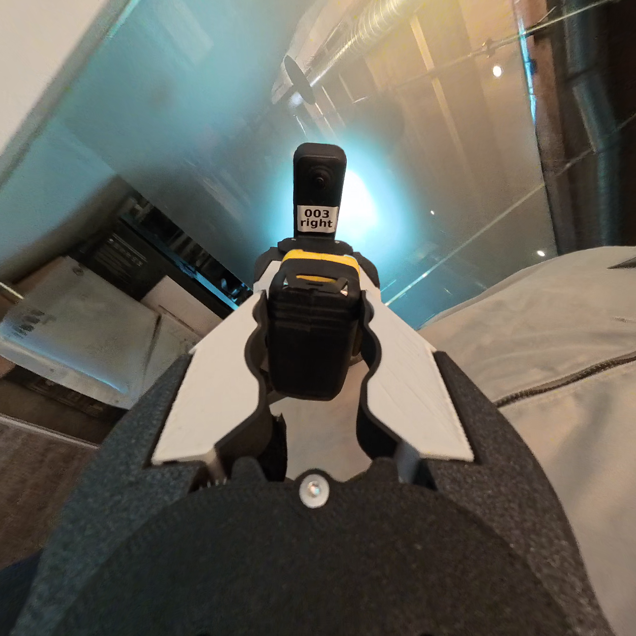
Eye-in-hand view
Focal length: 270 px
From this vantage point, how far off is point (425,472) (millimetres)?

About 62 mm

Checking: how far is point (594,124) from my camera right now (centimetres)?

About 134.7 cm

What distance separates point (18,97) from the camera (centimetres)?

About 47.7 cm

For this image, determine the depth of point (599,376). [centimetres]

About 19.3 cm

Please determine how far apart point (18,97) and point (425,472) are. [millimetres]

About 818 mm

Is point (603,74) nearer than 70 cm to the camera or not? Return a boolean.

False

